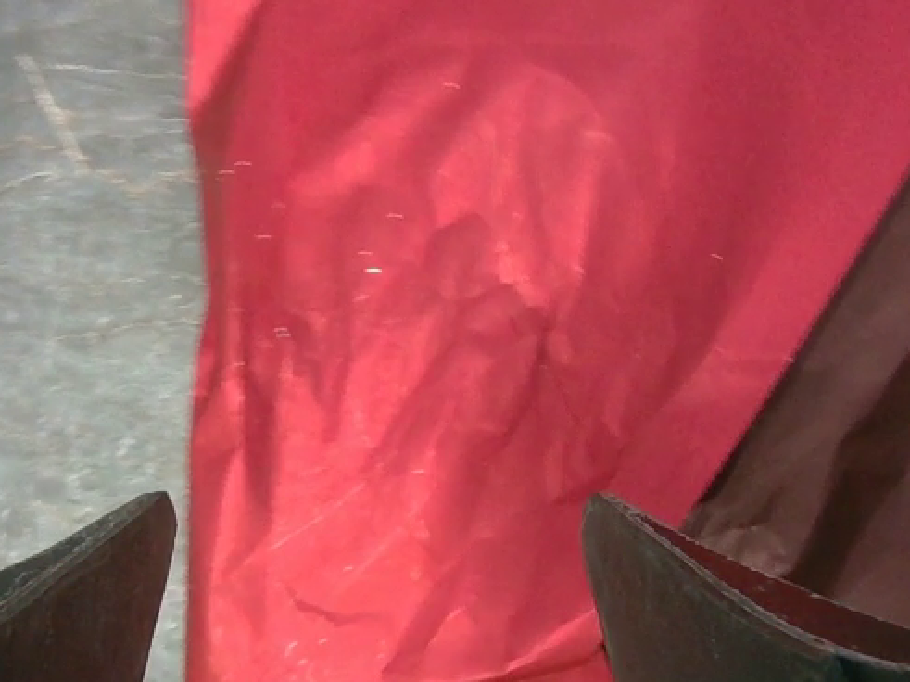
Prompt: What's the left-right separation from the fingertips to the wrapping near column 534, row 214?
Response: Approximately 5.2 cm to the right.

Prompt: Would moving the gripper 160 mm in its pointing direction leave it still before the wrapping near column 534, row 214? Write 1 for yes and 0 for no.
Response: 0

